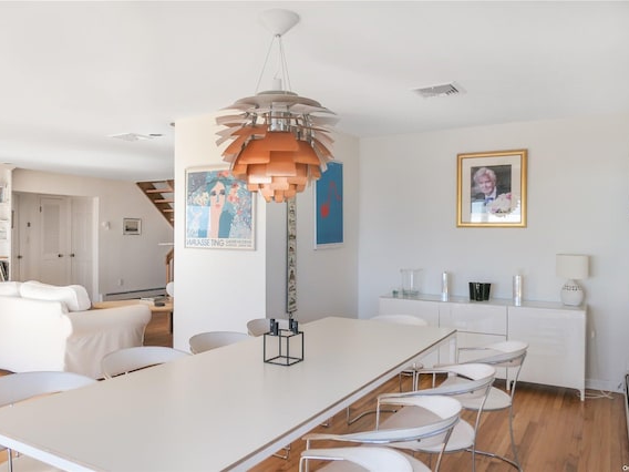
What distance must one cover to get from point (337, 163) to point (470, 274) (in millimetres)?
1770

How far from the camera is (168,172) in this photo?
8.94 metres

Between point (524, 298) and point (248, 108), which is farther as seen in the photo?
point (524, 298)

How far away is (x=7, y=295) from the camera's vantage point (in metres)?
5.02

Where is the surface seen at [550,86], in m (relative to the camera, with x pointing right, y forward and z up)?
(1.70, 3.74, 1.07)

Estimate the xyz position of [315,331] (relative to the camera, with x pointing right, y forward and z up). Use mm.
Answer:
(4, 3348, -621)

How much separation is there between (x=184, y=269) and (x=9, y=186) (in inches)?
192

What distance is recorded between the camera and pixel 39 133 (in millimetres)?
5482

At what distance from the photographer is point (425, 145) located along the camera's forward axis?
17.9 feet

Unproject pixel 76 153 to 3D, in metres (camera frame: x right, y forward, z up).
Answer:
(-3.19, 6.90, 1.11)

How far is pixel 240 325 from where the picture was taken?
463 centimetres

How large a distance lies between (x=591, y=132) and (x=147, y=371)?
4.28 m

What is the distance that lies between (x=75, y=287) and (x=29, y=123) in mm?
1716

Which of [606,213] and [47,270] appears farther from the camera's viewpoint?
[47,270]

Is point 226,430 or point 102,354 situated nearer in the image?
point 226,430

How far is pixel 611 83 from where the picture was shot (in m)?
3.63

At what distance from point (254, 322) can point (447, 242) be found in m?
2.53

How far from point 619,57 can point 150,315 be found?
14.4ft

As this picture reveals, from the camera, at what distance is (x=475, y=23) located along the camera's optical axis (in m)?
2.58

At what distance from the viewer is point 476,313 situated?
15.7 ft

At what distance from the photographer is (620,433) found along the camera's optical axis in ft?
12.0

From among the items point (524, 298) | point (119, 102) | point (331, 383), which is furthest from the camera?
point (524, 298)

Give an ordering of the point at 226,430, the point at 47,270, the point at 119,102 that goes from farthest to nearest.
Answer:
the point at 47,270
the point at 119,102
the point at 226,430
